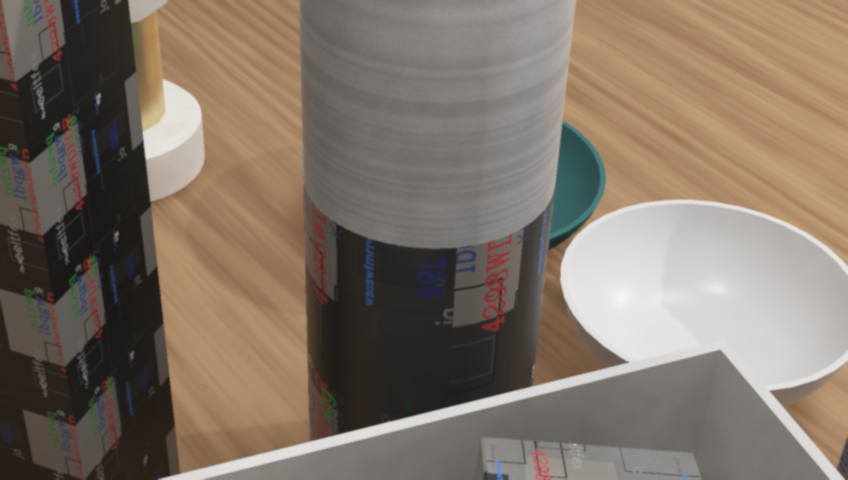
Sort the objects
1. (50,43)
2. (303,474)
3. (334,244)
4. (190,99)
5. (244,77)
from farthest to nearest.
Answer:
(244,77) > (190,99) > (334,244) > (303,474) > (50,43)

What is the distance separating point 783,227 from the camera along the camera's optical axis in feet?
2.080

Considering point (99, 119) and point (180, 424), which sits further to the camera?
point (180, 424)

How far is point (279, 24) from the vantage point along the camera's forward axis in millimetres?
876

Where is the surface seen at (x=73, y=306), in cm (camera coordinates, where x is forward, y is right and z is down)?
(42.5, -11.3, 2.1)

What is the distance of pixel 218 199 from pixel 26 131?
335mm

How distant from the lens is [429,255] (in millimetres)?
426

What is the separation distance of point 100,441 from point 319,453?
0.345ft

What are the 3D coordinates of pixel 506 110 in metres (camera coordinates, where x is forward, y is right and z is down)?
(0.401, 0.025, -0.039)

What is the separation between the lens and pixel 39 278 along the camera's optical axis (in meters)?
0.409

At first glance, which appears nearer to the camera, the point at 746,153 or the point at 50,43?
the point at 50,43

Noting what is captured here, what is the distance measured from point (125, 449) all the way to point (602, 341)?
20.4cm

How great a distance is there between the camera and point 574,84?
825 millimetres

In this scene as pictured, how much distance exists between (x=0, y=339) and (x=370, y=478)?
0.131 meters

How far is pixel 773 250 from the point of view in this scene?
639 millimetres

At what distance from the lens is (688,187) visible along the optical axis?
737 mm

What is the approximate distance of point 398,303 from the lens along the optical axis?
1.443ft
